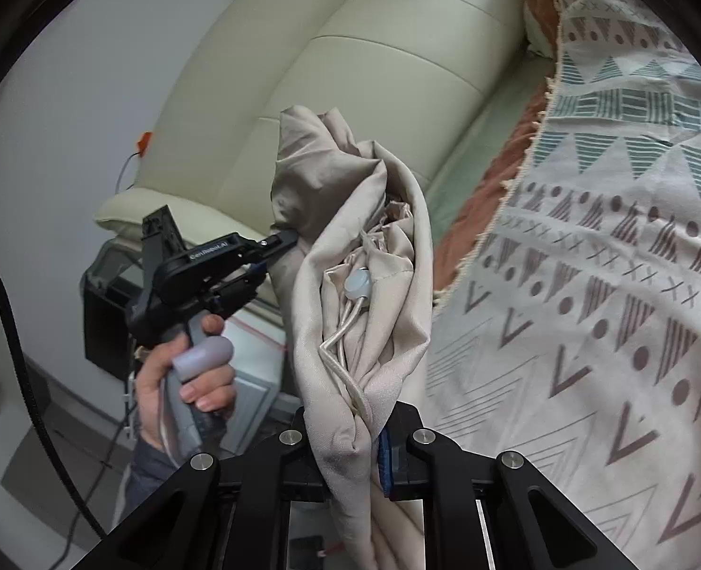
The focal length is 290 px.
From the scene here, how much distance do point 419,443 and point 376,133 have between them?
44.2 cm

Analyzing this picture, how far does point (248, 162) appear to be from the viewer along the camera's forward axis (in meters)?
0.43

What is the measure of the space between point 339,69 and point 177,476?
53.1cm

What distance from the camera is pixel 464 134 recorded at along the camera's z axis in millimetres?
429

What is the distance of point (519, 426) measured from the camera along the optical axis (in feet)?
0.55

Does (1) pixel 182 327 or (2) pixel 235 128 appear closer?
(1) pixel 182 327

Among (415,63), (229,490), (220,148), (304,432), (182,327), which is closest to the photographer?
(229,490)

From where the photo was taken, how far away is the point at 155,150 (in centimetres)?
44.2

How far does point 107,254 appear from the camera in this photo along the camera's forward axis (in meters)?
0.58

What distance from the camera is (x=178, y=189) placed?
1.469ft

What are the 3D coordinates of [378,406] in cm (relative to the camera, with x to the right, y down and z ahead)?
(0.9, 3.8, 8.4)

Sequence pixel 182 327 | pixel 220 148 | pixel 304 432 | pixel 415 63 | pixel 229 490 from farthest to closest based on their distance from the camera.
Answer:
pixel 220 148
pixel 415 63
pixel 182 327
pixel 304 432
pixel 229 490

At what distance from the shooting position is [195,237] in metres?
0.39

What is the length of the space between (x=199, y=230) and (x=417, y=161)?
1.182 feet

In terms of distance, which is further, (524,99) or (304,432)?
(524,99)

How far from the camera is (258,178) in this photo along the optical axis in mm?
438

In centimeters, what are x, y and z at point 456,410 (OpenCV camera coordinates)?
(9.4, 11.0, 22.8)

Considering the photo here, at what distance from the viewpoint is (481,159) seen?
46.2 centimetres

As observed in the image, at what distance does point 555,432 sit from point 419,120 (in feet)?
1.49

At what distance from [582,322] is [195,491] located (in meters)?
0.23

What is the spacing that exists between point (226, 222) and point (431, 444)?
454 millimetres

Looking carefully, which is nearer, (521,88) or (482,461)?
(482,461)

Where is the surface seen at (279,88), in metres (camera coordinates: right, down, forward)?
(-0.123, -0.343, 0.406)
